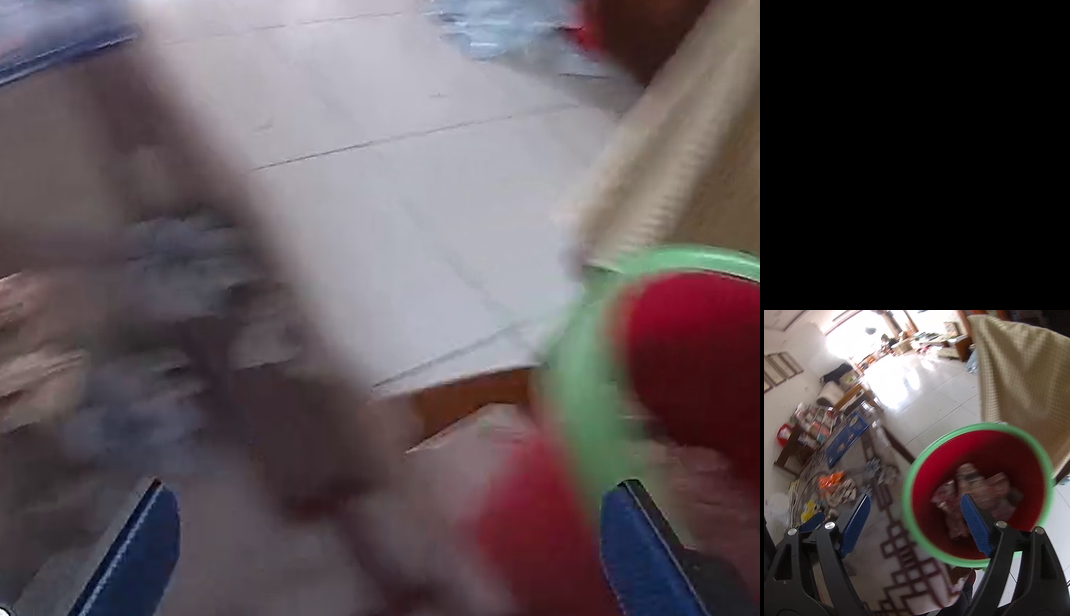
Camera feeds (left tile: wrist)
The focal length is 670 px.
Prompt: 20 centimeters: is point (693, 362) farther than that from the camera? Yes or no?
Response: Yes

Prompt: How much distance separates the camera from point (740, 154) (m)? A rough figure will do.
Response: 0.50 meters, roughly.

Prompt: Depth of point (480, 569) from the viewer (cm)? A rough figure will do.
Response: 25 centimeters from the camera.

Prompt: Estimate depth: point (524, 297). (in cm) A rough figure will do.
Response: Approximately 138 centimeters.

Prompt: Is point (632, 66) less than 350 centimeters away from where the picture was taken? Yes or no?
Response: Yes

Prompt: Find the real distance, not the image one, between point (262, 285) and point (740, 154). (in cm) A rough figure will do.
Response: My estimate is 43 centimeters.

